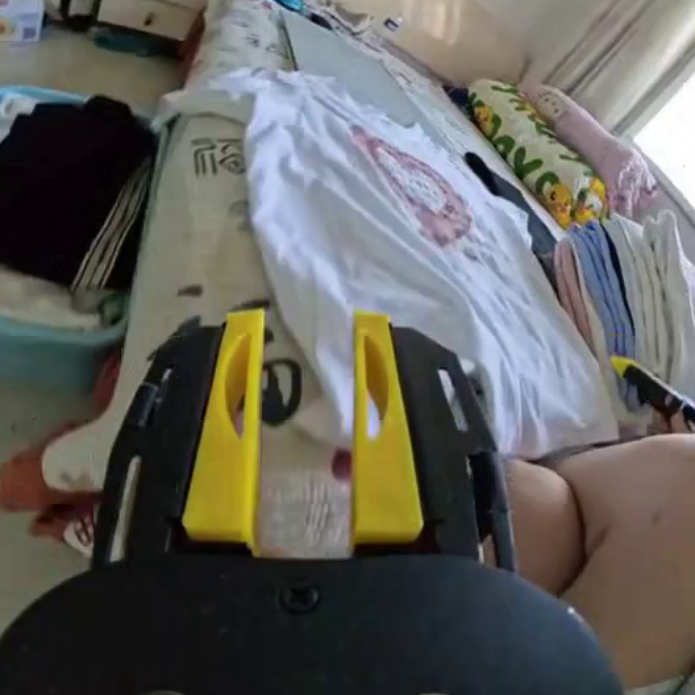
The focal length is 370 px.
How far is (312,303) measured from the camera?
11.84 inches

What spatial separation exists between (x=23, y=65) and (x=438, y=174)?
177.9 cm

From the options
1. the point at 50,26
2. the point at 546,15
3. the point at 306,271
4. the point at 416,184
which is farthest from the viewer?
the point at 546,15

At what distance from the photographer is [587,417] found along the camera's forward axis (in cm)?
51.9

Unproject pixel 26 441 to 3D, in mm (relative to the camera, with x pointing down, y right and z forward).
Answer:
(195, -583, 513)

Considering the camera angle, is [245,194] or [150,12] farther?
[150,12]

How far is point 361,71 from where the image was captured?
41.66 inches

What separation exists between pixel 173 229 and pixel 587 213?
6.702 ft

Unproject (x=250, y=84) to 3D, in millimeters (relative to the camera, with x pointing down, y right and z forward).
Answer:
(-466, -165, 537)

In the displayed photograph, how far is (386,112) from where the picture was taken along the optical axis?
33.91 inches

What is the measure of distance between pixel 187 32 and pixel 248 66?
1.339m

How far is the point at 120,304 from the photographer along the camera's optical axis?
0.529m

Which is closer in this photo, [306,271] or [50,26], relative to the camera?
[306,271]

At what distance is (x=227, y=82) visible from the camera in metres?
0.518

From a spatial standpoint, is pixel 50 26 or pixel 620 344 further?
pixel 50 26

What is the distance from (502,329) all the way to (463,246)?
16.8 centimetres

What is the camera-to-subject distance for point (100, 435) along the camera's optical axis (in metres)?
0.242

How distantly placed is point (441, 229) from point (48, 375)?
699 mm

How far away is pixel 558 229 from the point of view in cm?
155.6

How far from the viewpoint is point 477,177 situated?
39.26 inches

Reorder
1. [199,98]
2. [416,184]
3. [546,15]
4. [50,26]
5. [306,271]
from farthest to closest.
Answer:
1. [546,15]
2. [50,26]
3. [416,184]
4. [199,98]
5. [306,271]

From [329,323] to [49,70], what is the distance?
71.53 inches

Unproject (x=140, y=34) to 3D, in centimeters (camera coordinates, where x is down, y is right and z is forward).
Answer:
(-157.0, -102.5, 124.0)
